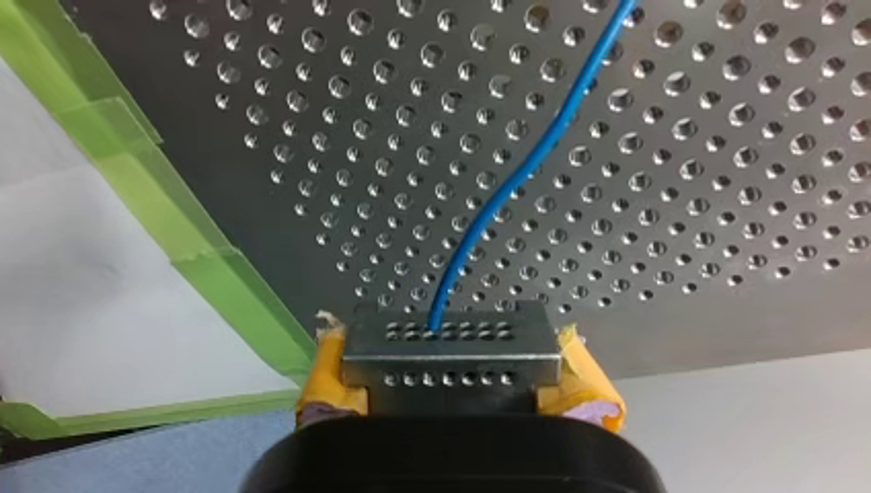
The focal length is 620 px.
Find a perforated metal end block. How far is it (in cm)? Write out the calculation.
Position in the image: (473, 366)
Endpoints: (343, 359), (559, 356)
Size in pixels = √((559 − 343)² + (359 − 356)²) = 216 px
Physical size ≈ 4.0 cm
Depth = focal length × physical size ÷ size in pixels = 620 × 4.0 ÷ 216 = 11.5 cm
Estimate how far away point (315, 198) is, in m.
0.289
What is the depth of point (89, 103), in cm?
26.7
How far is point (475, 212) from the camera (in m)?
0.283
